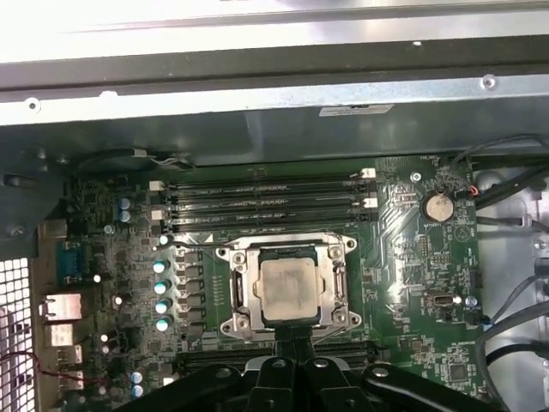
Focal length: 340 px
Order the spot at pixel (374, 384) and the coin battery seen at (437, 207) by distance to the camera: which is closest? spot at pixel (374, 384)
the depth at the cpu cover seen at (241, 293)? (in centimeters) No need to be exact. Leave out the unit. 24
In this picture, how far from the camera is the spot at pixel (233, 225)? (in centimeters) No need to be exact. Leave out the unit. 25
